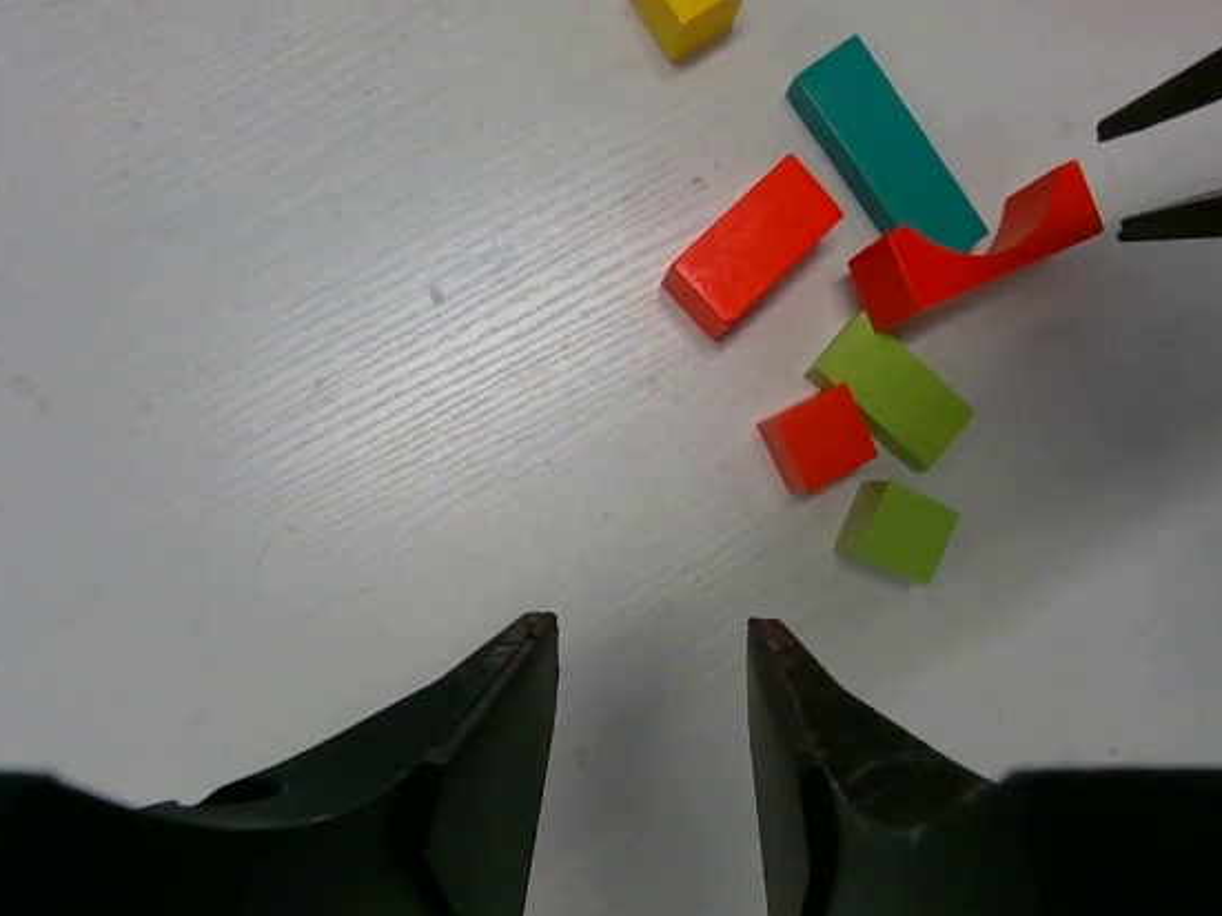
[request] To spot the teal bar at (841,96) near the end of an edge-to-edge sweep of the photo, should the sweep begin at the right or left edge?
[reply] left
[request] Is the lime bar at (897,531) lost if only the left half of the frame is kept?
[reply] yes
